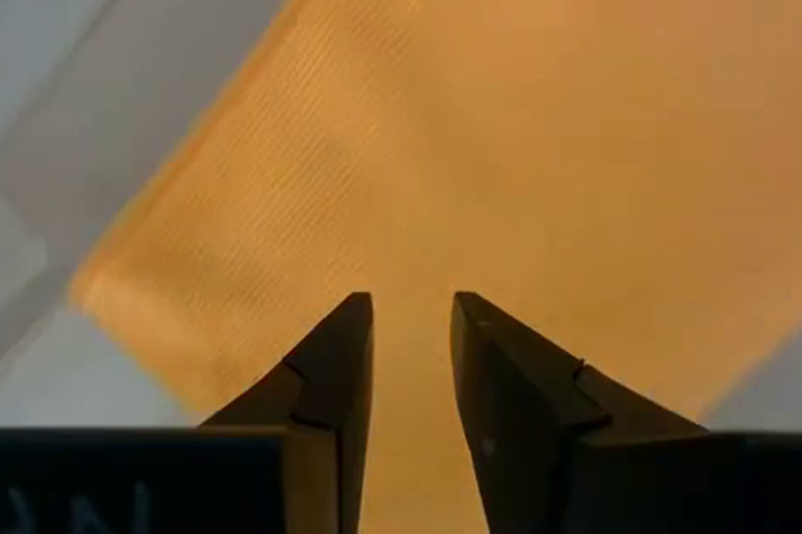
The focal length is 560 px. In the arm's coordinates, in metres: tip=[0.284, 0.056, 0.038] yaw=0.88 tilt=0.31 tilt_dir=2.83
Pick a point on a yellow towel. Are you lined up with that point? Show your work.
Yellow towel: at (555, 110)
Spot straight below the gripper: (413, 287)
Offset right in the image ~ 0.037 m
Offset up in the image ~ 0.048 m
Image right, in the arm's axes = (cos(yaw), sin(yaw)) = (cos(0.88), sin(0.88)) = (0.637, 0.771)
Image up, in the arm's axes = (-sin(yaw), cos(yaw)) = (-0.771, 0.637)
Move = offset right * image right + offset up * image up = 0.037 * (0.637, 0.771) + 0.048 * (-0.771, 0.637) = (-0.013, 0.059) m
Target = tip + move = (0.284, 0.056) + (-0.013, 0.059) = (0.271, 0.115) m
Distance to move = sqrt((-0.013)**2 + 0.059**2) = 0.060 m
Lined up (within 0.02 m)? 0.060 >= 0.02, so no
